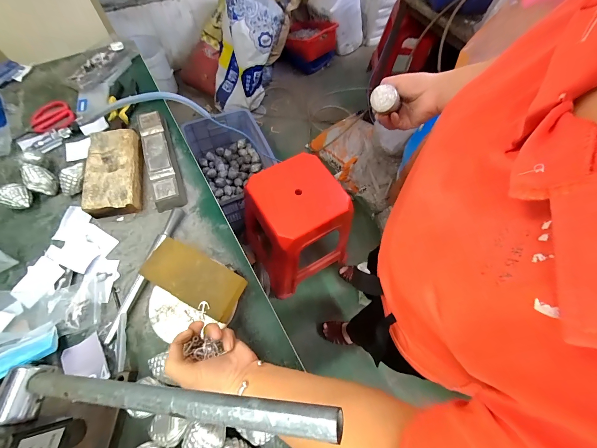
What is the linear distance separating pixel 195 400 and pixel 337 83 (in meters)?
1.957

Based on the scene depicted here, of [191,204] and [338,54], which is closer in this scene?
[191,204]

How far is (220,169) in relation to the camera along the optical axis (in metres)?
1.369

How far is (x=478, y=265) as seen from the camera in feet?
0.490

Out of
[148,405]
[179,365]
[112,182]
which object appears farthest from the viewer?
[112,182]

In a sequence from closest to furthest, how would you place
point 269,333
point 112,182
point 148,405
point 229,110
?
point 148,405 → point 269,333 → point 112,182 → point 229,110

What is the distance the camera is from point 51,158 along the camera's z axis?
0.571 metres

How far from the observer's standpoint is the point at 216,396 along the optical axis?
7.83 inches

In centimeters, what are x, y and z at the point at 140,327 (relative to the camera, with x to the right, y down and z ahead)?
(-25.5, 16.6, 42.6)

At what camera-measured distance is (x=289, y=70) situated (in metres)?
1.641

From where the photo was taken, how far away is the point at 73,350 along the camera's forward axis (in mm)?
389

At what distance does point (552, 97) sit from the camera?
0.483 feet

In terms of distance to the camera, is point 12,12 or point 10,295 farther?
point 12,12

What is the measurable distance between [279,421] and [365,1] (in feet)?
6.751

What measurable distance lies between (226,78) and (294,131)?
47.3cm

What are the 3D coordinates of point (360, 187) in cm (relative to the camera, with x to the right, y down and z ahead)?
(29.2, -17.4, 125.0)

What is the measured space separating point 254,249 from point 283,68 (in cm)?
114.9

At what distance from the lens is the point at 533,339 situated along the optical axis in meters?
0.123

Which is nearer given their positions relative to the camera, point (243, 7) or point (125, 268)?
point (125, 268)

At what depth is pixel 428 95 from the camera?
1.287 feet

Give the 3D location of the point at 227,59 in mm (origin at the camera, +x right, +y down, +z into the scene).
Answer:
(-376, -875, 1408)

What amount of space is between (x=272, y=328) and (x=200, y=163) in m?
1.166

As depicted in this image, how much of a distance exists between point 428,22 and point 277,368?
3.869 feet
